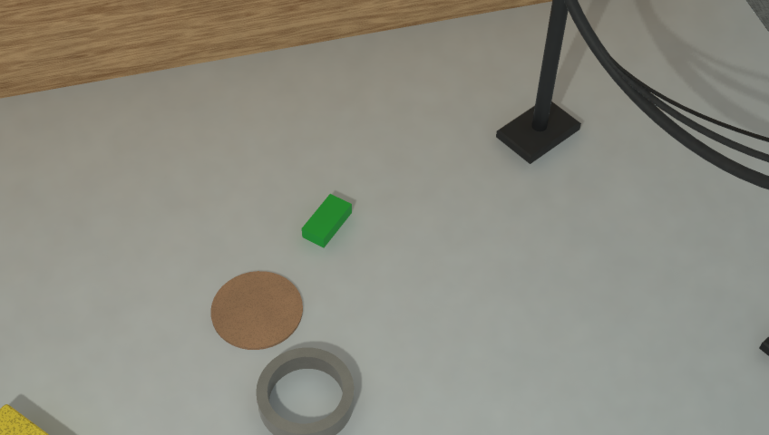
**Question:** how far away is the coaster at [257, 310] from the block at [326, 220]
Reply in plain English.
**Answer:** The Euclidean distance from the block at [326, 220] to the coaster at [257, 310] measures 0.4 ft.

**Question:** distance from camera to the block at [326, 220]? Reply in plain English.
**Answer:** Looking through the camera, the block at [326, 220] is about 4.0 ft away.

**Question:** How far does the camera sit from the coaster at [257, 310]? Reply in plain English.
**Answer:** The coaster at [257, 310] has a depth from the camera of 3.8 ft.

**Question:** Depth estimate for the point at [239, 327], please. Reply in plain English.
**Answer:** The point at [239, 327] lies at roughly 3.7 ft from the camera.

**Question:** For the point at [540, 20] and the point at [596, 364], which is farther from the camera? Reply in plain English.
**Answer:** Between the point at [540, 20] and the point at [596, 364], the one lying at greater depth is the point at [540, 20].

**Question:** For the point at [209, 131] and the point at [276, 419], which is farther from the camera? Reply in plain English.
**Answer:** Of the point at [209, 131] and the point at [276, 419], the more remote from the camera is the point at [209, 131].

